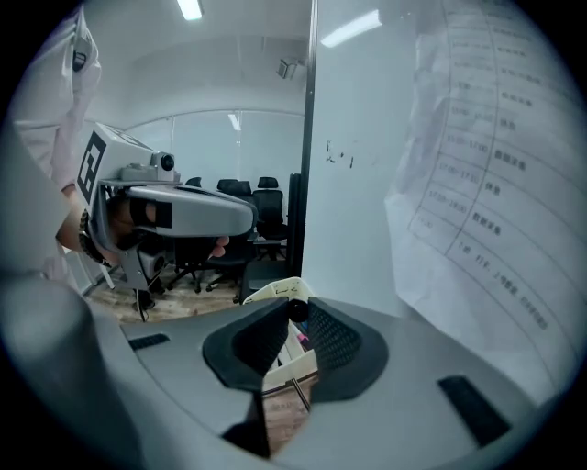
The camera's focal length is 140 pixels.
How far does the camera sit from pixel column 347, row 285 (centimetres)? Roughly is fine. The range from the camera to pixel column 347, row 285 is 13 centimetres.
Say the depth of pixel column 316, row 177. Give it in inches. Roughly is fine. From the viewpoint of this photo, pixel column 316, row 177 is 6 inches away.
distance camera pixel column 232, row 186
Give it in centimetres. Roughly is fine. The estimated depth of pixel column 232, row 186 from the camera is 150 centimetres.
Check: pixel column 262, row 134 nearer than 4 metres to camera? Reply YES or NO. YES
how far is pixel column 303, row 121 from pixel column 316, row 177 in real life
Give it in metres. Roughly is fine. Measured in 3D, the distance from pixel column 316, row 177 to pixel column 303, row 121 is 2.62 metres.
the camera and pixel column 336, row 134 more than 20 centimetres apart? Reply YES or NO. NO
